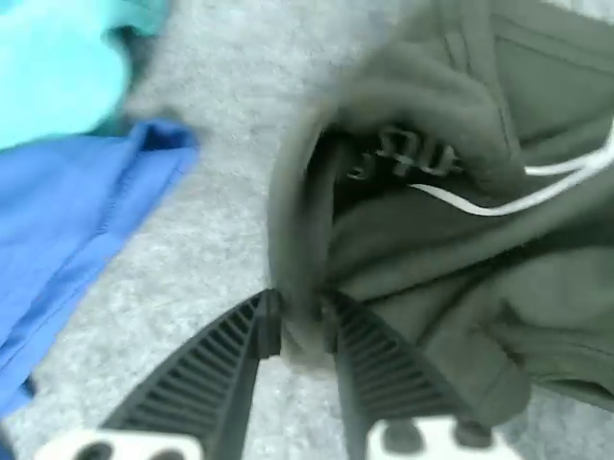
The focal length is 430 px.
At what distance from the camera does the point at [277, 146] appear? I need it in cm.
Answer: approximately 18.1 centimetres
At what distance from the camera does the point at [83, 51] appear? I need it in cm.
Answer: approximately 15.1 centimetres
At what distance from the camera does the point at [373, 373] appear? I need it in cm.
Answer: approximately 9.4 centimetres
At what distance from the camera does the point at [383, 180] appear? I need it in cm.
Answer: approximately 16.1 centimetres
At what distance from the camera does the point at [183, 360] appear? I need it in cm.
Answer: approximately 9.8 centimetres
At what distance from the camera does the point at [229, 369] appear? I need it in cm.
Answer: approximately 9.7 centimetres
